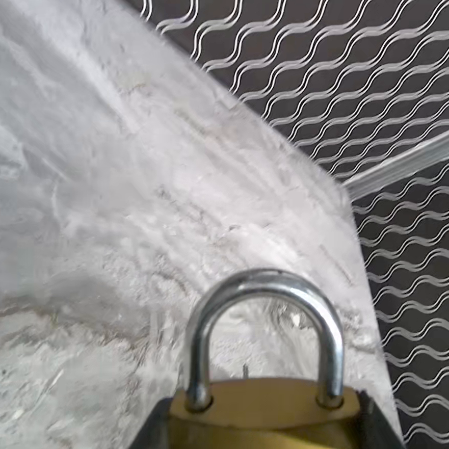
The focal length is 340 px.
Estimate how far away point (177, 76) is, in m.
0.427
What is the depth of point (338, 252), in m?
0.645
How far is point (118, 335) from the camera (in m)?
0.261
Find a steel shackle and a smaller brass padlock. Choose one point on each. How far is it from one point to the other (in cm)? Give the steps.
Steel shackle: at (253, 283), depth ~ 8.1 cm
Smaller brass padlock: at (263, 436), depth ~ 7.0 cm
Offset in the image plane ~ 2.8 cm
Depth offset = 8.1 - 7.0 = 1.1 cm
Distance = sqrt(offset in the image plane**2 + depth offset**2) = sqrt(2.8**2 + 1.1**2) = 3.0 cm
